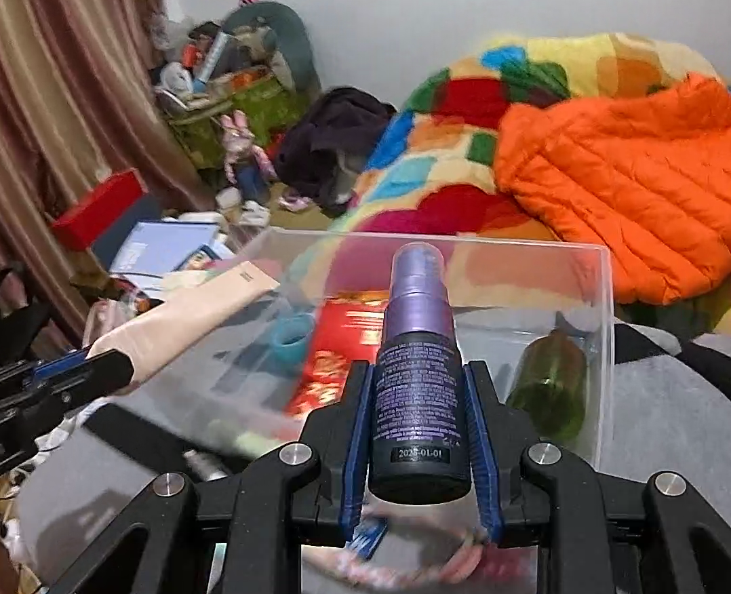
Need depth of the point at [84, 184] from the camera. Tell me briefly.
The camera is separated from the point at [84, 184] by 147.6 centimetres.
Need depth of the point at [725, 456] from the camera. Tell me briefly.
The camera is separated from the point at [725, 456] by 15.1 centimetres.
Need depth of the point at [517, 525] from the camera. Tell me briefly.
The camera is separated from the point at [517, 525] by 6.3 centimetres.
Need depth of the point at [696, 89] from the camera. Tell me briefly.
The camera is separated from the point at [696, 89] by 40.2 centimetres.
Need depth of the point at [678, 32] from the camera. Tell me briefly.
The camera is separated from the point at [678, 32] by 99.4 centimetres.
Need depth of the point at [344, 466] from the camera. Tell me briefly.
The camera is separated from the point at [344, 466] by 7.8 centimetres.
